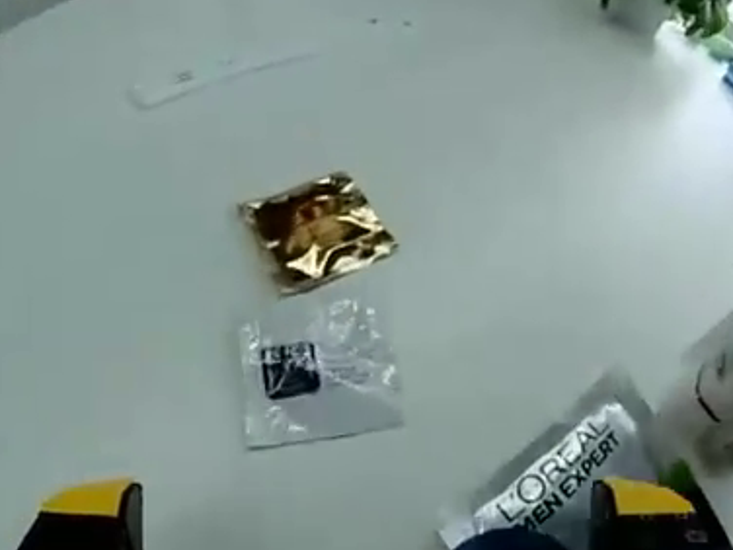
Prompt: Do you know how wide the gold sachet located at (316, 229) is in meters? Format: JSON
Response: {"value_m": 0.059}

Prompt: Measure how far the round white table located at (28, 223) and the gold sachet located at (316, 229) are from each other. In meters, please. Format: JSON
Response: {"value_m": 0.191}

